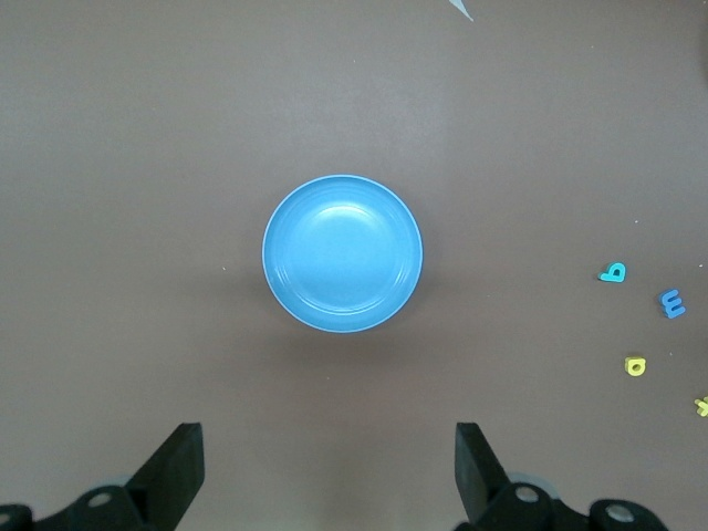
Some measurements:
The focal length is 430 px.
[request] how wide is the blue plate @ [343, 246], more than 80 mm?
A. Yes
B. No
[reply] A
